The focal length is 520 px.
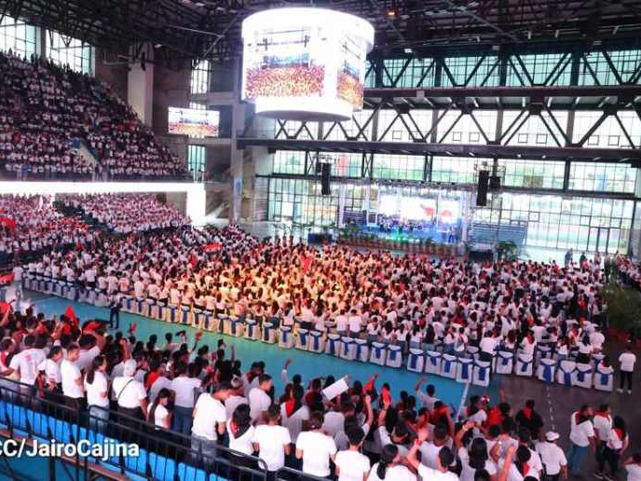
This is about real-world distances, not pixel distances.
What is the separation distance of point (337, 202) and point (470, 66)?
43.5 ft

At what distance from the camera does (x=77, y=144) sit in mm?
29314

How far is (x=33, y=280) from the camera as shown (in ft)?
56.8

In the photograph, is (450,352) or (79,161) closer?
(450,352)

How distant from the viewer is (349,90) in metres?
15.0

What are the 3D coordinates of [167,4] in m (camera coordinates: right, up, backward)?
(-8.57, 13.20, -28.89)

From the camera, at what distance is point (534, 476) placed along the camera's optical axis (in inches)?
224

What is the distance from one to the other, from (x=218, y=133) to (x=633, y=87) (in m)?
25.6

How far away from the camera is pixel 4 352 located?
7.19 m

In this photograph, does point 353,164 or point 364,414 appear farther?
point 353,164

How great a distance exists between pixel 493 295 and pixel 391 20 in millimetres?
16480

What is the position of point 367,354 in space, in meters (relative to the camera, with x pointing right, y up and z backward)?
(1.17, -2.86, -13.13)

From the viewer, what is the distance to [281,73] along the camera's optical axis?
14.0 meters

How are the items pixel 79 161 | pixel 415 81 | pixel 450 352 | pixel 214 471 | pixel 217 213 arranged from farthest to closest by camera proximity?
pixel 217 213, pixel 415 81, pixel 79 161, pixel 450 352, pixel 214 471

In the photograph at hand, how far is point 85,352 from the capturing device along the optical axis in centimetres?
774

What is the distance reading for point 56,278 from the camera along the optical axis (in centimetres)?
1699

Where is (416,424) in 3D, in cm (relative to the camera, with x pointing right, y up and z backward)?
(128, -246, -703)

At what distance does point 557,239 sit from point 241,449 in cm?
3342

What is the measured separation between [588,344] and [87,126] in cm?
2977

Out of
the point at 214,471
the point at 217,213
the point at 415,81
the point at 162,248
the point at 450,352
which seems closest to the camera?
the point at 214,471

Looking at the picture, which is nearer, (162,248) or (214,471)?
(214,471)

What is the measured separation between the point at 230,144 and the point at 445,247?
18.4 m

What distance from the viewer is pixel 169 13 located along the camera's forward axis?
1245 inches
